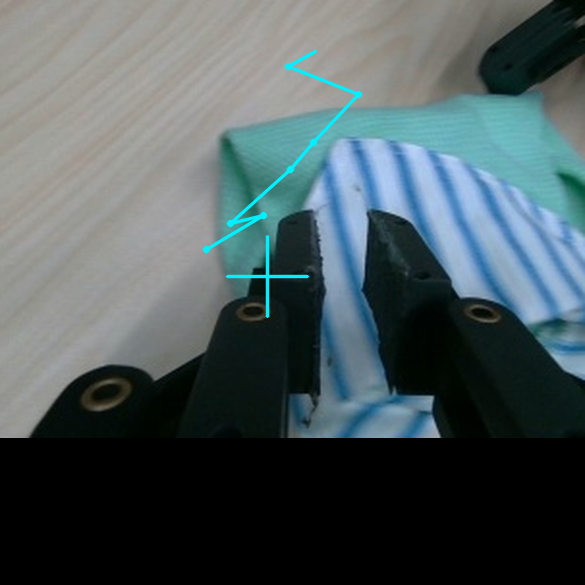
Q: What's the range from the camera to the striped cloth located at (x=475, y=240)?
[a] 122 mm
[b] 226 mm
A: [a]
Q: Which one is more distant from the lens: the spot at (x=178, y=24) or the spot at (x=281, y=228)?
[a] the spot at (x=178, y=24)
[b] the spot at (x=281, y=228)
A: [a]
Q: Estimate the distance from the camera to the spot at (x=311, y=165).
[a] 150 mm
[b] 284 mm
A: [a]
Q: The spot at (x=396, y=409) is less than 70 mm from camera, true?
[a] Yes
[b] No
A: [b]
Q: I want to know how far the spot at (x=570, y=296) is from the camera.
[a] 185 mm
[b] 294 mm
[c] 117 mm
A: [c]
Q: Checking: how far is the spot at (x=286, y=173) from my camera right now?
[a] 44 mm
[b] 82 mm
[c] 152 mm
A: [c]
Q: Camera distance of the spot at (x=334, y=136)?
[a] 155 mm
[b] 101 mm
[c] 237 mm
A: [a]
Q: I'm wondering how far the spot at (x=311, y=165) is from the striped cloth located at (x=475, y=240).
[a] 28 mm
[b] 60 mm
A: [b]
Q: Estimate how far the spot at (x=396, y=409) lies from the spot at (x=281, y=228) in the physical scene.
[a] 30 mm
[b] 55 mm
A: [b]
